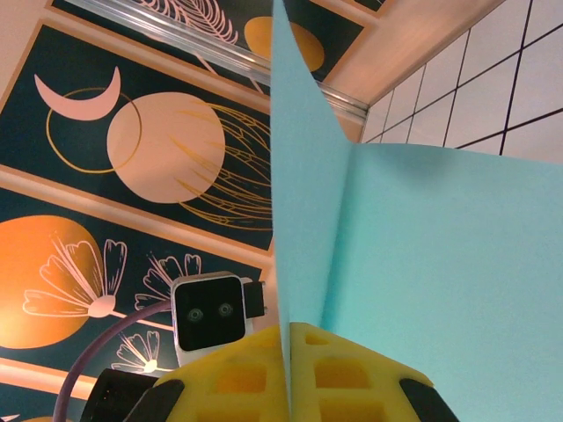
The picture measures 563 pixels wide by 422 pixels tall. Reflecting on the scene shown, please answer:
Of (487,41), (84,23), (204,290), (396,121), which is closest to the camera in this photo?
(204,290)

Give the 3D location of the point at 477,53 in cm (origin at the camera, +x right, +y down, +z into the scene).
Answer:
(26.1, -21.6, 45.9)

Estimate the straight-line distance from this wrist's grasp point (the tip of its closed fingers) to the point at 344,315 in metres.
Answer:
0.041

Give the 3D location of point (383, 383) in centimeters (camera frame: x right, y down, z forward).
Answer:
(1.8, 3.0, 6.2)

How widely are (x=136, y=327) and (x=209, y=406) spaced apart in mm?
737

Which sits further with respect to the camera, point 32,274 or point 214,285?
point 32,274

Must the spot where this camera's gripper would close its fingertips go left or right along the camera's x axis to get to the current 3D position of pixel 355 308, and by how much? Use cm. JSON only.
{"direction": "right", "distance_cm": 2.6}

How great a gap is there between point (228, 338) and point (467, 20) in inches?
22.27

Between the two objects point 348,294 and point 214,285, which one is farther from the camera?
point 214,285

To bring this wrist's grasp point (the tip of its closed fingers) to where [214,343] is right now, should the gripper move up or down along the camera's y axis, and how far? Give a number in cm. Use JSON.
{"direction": "down", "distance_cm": 4.3}

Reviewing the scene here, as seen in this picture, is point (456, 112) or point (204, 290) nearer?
point (204, 290)

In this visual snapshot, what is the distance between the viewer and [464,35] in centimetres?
50.6

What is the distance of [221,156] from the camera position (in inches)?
31.43

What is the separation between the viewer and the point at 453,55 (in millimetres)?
515

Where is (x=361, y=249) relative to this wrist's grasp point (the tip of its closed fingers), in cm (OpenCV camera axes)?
(2.8, -2.2, 3.6)

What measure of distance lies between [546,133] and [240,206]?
590 mm

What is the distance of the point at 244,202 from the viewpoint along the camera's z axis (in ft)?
2.625

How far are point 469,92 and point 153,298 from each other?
67.9 centimetres

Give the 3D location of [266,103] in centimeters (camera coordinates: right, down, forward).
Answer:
(-3.4, -26.7, 83.3)

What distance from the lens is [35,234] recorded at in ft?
2.263

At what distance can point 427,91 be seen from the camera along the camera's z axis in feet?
1.818

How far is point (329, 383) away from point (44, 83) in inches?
34.42

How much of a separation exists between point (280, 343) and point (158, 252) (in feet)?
2.362

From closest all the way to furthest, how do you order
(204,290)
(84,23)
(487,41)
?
(204,290)
(487,41)
(84,23)

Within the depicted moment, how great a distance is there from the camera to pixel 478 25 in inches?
18.81

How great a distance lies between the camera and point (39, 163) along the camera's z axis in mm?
703

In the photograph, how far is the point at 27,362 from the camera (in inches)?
26.12
